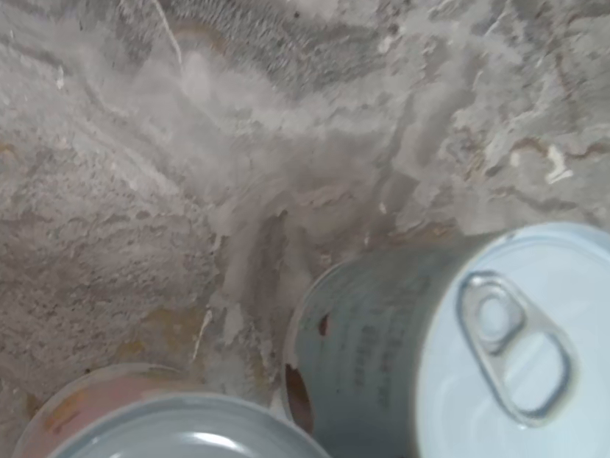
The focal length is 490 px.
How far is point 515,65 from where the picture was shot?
0.222 m

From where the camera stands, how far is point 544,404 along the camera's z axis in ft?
0.406

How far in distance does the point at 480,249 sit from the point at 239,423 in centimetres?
6.3

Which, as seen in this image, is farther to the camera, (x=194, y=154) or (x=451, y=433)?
(x=194, y=154)

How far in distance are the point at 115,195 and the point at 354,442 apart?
0.091 m

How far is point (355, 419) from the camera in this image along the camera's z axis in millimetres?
124

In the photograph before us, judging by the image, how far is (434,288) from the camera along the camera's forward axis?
0.388 ft

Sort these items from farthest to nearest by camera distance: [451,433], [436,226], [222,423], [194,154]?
[436,226], [194,154], [451,433], [222,423]

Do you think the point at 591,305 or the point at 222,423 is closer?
the point at 222,423

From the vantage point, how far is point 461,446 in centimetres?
11.2

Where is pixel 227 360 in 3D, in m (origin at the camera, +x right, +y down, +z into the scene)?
(-0.025, 0.039, 0.153)

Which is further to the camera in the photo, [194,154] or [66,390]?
[194,154]

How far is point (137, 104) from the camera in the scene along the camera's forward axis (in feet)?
0.491

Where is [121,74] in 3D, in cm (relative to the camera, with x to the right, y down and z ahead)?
(-5.7, -4.5, 14.9)

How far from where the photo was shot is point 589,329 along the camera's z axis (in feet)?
0.431

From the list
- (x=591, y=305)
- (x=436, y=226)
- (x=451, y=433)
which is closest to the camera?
(x=451, y=433)

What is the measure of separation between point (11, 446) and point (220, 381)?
0.209 feet

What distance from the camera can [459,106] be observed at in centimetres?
20.7

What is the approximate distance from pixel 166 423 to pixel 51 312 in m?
0.068

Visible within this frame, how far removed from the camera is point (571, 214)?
0.740 feet

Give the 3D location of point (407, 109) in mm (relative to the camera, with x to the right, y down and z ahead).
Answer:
(32, -39, 197)

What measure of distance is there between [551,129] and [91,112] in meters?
0.173

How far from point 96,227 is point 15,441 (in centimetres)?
6.2
